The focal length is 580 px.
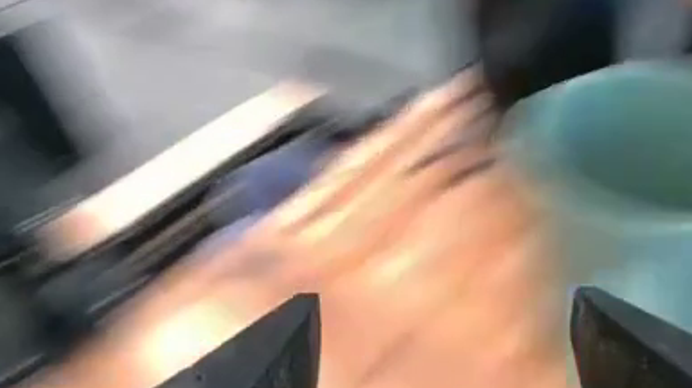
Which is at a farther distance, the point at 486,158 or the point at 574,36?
the point at 486,158

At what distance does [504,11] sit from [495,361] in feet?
0.535

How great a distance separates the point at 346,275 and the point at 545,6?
0.161 m

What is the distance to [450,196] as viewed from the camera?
0.322m

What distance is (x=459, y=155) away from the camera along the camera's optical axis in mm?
351

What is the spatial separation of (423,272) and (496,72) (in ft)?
0.363

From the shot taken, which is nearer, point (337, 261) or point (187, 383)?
point (187, 383)

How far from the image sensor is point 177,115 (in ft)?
8.292

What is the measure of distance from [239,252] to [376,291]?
85 mm

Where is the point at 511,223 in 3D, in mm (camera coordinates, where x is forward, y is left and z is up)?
(295, -86, -15)

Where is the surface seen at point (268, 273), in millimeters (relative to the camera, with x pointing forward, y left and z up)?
(300, 39, -41)

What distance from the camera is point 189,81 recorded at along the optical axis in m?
2.767

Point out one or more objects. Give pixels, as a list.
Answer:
- green mug (682,166)

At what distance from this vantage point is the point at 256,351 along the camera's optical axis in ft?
0.257

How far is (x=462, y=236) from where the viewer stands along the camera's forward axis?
0.294m

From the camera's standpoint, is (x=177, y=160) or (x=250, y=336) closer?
(x=250, y=336)

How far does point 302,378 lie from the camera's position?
0.087m

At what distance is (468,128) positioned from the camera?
1.225 feet
